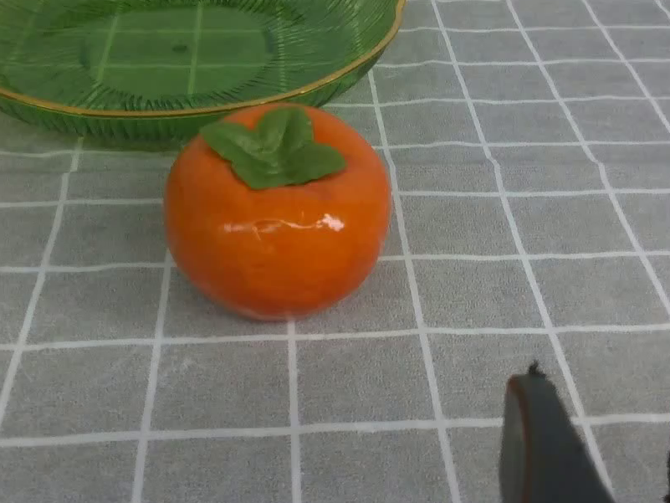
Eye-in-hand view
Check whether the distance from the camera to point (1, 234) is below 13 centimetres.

No.

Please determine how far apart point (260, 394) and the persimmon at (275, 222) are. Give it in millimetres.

60 millimetres.

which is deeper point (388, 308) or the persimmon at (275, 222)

Point (388, 308).

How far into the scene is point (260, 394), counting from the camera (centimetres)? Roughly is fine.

26 centimetres.

